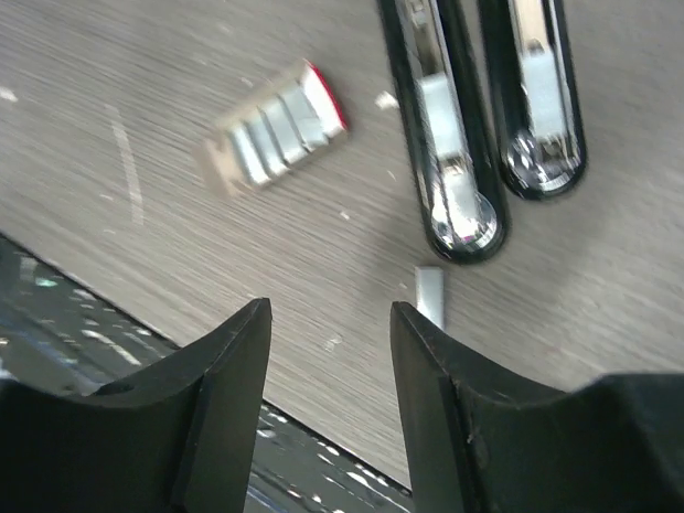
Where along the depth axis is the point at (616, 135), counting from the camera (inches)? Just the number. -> 7.7
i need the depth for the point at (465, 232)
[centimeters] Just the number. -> 19.3
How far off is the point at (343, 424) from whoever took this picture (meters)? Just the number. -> 0.257
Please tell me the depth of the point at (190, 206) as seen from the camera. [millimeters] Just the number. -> 270
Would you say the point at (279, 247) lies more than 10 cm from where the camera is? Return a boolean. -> true
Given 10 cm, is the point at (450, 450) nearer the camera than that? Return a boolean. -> true
